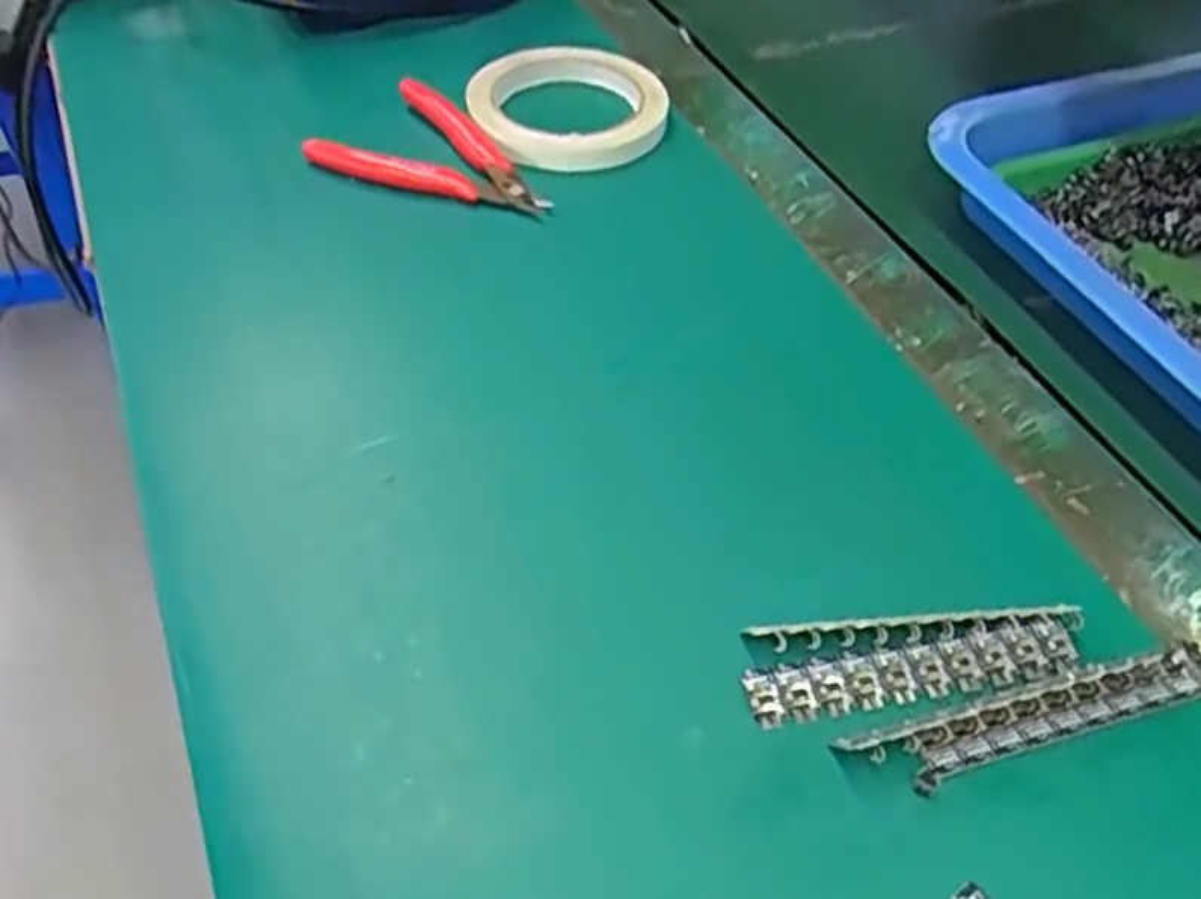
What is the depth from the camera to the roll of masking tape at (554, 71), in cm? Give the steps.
Opposite edges: (466, 109), (669, 109)
Actual size parallel to the image plane ≈ 11.0 cm
Size in pixels = 669 − 466 = 203 px
Focal length ≈ 1050 px
Depth = focal length × actual size / size in pixels = 1050 × 11.0 / 203 = 56.9 cm
